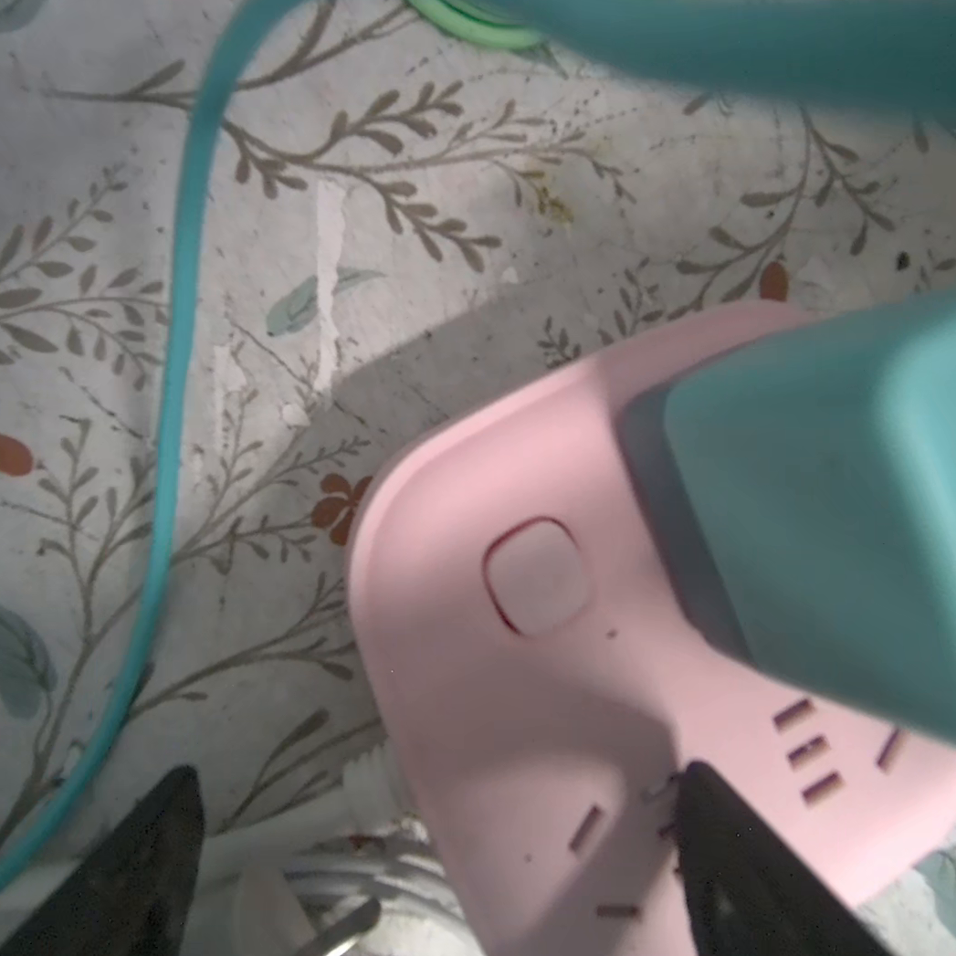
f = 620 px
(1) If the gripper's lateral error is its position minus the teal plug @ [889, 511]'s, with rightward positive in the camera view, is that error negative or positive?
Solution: negative
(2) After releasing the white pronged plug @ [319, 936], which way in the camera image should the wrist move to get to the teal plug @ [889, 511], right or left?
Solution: right
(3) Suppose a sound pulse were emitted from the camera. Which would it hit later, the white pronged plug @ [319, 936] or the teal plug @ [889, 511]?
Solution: the white pronged plug
